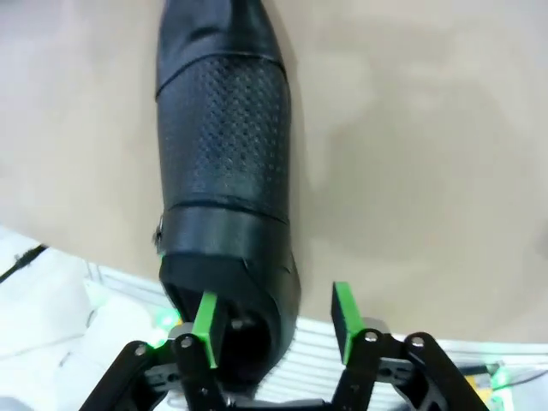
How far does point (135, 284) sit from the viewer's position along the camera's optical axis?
527 mm

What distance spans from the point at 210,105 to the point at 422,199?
5.78 inches

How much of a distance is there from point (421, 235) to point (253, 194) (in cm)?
13.2

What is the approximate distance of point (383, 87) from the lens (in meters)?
0.168

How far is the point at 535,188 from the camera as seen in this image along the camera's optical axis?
0.541 ft

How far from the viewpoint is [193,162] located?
0.150 metres

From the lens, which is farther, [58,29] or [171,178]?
[58,29]

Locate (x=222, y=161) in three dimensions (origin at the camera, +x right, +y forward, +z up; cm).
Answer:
(-2.4, 14.7, 2.4)

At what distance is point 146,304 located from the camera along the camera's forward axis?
54.0 cm

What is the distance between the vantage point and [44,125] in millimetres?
246

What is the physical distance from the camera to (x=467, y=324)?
0.231 meters

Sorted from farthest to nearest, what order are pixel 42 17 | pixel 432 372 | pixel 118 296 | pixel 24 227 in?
pixel 118 296, pixel 24 227, pixel 42 17, pixel 432 372

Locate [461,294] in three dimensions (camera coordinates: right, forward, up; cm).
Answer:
(15.5, 21.9, -6.9)

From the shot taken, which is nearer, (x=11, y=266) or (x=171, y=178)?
(x=171, y=178)

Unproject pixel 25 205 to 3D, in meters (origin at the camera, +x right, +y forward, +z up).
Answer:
(-0.322, 0.315, 0.008)

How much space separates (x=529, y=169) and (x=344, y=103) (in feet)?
0.456

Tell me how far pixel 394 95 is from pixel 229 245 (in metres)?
0.128

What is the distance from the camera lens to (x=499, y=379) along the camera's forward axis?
409mm

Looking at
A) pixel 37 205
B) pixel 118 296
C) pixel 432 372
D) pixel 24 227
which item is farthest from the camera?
pixel 118 296

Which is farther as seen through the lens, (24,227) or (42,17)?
(24,227)

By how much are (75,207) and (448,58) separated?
0.350m

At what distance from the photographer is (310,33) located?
0.536 ft

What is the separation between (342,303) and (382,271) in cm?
12.1
